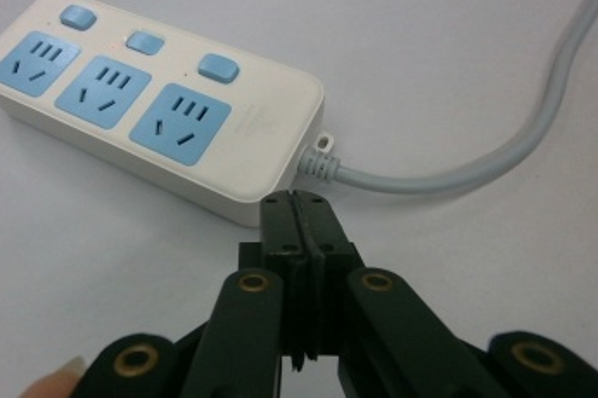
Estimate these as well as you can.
1. Planning a pinch grasp on the white power strip: how wide is it? Report lengths in m. No need to be exact. Return JSON.
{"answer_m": 0.07}
